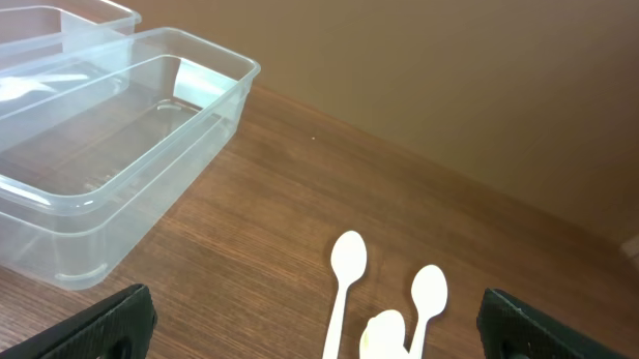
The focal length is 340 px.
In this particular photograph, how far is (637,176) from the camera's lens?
0.57 meters

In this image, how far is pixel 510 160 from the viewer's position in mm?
603

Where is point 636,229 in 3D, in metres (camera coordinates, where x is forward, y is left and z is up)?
(0.619, -0.584, -0.092)

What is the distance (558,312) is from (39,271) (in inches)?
20.72

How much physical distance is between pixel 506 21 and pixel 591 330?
0.43 m

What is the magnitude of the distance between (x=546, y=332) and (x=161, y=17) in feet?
2.31

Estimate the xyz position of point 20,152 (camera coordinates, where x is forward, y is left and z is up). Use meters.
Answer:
(0.307, 0.279, 0.025)

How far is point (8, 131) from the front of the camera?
11.87 inches

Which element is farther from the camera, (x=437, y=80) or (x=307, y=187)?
(x=437, y=80)

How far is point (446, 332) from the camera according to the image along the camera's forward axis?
12.64 inches

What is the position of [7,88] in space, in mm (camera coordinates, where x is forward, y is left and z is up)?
(273, 258, 75)

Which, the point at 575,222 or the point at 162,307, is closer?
the point at 162,307

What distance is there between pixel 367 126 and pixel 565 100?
0.32 m

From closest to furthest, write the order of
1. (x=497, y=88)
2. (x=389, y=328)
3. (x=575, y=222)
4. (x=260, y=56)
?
1. (x=389, y=328)
2. (x=497, y=88)
3. (x=260, y=56)
4. (x=575, y=222)

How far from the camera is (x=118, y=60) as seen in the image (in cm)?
36.8

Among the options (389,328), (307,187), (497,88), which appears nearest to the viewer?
(389,328)

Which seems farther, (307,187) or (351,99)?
(351,99)

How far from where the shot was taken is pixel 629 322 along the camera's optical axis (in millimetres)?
447

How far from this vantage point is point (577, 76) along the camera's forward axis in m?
0.51

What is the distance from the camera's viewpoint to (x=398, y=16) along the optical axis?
20.40 inches

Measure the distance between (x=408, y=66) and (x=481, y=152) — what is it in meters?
0.21

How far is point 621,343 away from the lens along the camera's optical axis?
1.331 ft

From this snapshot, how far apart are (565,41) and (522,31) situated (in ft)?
0.21
